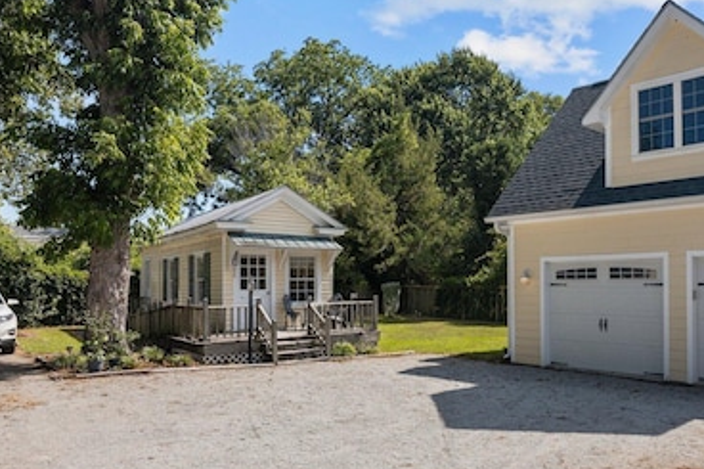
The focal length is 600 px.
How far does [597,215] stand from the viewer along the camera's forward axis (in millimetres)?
11623

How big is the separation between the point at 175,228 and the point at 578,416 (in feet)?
55.8

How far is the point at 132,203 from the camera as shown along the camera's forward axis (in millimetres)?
13510

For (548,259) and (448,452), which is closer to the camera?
(448,452)

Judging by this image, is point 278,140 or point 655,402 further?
point 278,140

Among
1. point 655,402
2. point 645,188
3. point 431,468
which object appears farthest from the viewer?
point 645,188

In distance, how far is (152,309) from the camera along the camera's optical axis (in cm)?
1865

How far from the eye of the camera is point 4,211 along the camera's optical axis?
24.9 meters

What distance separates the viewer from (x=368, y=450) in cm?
670

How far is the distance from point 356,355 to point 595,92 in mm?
9407

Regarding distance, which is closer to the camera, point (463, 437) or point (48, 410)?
point (463, 437)

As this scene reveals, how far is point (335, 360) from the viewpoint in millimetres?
14253

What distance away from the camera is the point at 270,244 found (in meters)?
17.4

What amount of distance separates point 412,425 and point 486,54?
38.4 metres

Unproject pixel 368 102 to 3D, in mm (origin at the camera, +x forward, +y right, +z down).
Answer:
(43018, 1357, -9270)

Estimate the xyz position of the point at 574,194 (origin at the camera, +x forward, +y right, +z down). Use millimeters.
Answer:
(12349, 4796, -870)

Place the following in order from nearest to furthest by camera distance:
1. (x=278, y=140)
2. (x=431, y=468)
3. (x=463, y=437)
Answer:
(x=431, y=468)
(x=463, y=437)
(x=278, y=140)

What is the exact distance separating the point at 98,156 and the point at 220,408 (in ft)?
19.7

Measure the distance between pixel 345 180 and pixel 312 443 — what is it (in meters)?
22.3

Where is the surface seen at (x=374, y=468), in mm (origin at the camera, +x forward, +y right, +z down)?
(6052, 242, 2378)

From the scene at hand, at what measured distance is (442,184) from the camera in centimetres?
3690

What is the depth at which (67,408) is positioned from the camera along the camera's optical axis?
380 inches

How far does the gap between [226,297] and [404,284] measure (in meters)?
13.8
